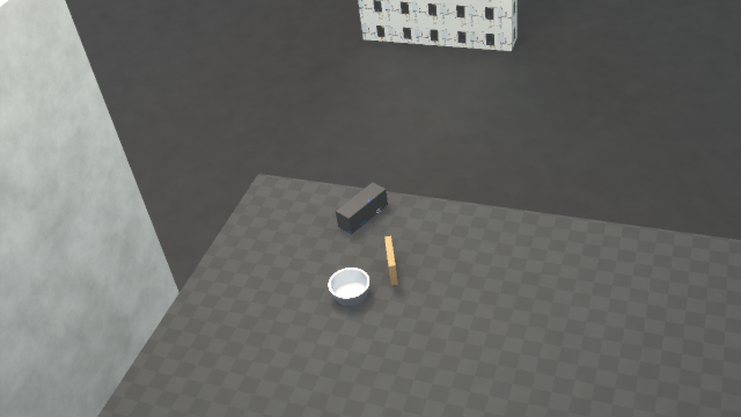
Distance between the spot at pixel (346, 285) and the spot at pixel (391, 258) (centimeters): 7.6
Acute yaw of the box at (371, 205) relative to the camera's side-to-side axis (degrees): 47
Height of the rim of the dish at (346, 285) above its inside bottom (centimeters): 2.0
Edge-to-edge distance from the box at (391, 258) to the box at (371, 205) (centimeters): 7.2
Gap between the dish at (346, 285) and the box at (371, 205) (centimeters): 9.0
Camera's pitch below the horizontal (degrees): 41
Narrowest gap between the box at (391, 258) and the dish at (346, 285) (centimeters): 2.8
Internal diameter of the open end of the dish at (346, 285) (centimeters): 5.1
